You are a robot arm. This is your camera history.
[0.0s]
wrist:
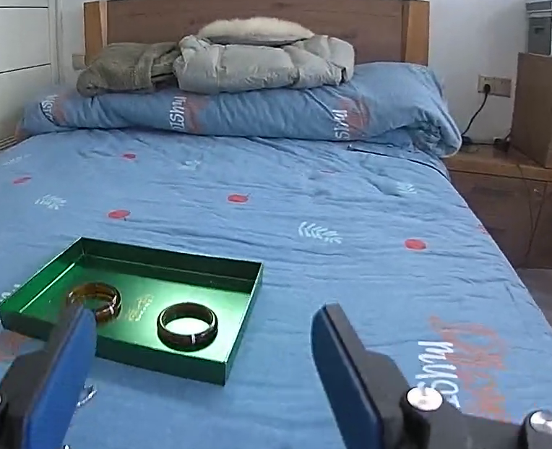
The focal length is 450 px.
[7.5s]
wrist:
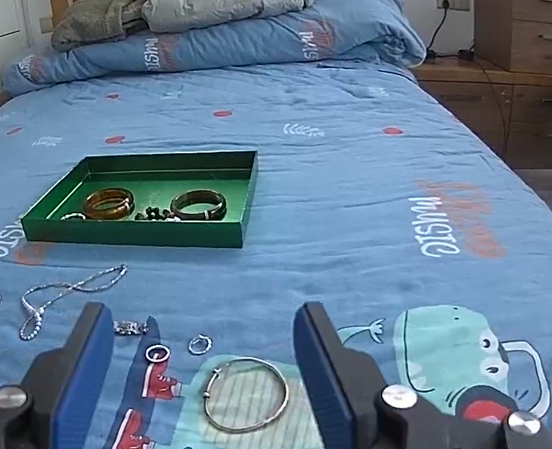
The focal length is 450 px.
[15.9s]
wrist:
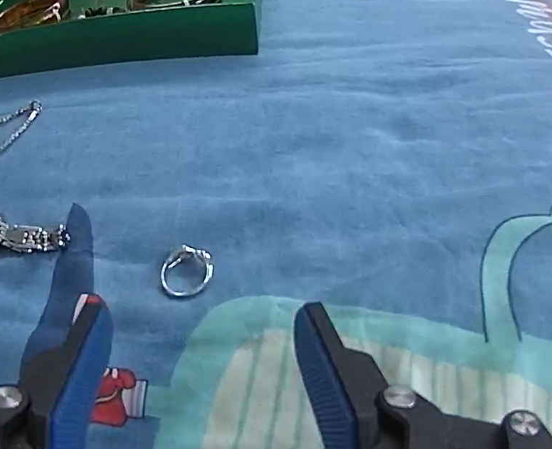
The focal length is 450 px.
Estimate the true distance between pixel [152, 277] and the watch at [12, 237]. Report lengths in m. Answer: Approximately 0.07 m
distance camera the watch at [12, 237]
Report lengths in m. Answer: Approximately 0.16 m
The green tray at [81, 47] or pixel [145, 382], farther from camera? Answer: The green tray at [81, 47]
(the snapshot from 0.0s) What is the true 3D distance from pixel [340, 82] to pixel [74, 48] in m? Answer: Approximately 1.37 m
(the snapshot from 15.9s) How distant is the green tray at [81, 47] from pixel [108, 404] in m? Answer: Approximately 0.22 m
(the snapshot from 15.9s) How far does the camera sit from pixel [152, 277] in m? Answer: Approximately 0.16 m
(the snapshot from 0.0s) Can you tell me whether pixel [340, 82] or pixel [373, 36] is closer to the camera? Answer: Pixel [340, 82]
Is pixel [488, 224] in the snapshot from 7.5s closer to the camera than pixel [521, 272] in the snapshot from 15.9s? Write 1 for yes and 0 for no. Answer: 0
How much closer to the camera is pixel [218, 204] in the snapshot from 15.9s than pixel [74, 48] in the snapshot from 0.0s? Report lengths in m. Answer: 1.75 m
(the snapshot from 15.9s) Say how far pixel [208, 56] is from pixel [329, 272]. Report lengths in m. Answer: Approximately 0.16 m
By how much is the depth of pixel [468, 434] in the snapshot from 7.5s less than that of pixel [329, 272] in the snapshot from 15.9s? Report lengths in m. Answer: 0.09 m
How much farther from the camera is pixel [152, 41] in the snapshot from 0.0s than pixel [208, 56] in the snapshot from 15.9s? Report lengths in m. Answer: 1.57 m
